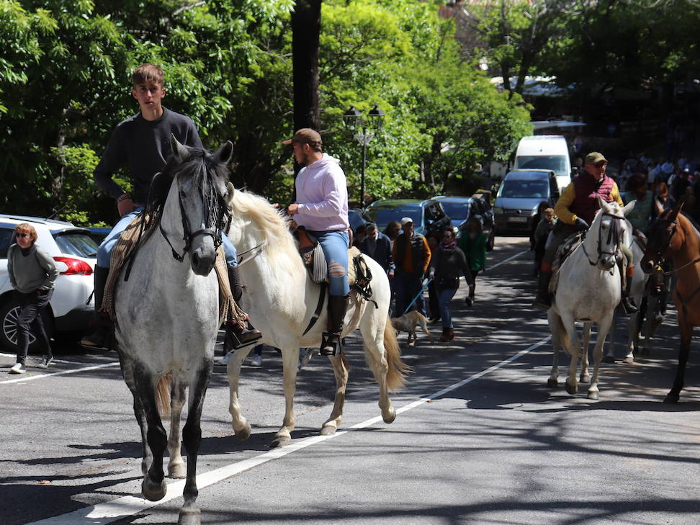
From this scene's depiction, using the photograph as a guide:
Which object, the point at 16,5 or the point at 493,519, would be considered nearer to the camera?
the point at 493,519

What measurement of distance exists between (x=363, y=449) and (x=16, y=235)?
7.24 metres

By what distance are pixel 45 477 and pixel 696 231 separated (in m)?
8.59

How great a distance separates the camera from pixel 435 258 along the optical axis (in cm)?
1998

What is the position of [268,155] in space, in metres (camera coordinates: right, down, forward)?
(-2.39, -3.14, 30.73)

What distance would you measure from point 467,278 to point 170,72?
7308 millimetres

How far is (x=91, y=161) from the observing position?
2226cm

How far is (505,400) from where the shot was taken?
1240 cm

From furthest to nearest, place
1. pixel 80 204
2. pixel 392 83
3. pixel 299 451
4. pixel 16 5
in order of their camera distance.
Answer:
1. pixel 392 83
2. pixel 80 204
3. pixel 16 5
4. pixel 299 451

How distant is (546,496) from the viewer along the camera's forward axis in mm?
7469

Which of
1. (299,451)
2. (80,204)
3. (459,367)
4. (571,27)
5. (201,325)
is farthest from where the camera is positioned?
(571,27)

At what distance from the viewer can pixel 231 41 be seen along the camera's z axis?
2321cm

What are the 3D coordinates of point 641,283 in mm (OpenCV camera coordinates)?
(4640, 332, 16434)

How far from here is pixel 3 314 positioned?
1564cm

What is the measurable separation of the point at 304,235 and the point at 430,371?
20.3 ft

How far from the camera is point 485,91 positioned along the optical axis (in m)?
46.0

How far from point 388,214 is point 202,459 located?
1926 cm

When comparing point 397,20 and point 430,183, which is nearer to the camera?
point 397,20

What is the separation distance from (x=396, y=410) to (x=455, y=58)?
37958 millimetres

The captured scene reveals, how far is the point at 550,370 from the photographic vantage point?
1527 centimetres

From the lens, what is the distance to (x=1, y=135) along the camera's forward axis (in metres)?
19.8

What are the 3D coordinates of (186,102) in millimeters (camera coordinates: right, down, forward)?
(-3329, -3263, 21307)

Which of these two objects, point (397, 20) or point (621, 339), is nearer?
point (621, 339)
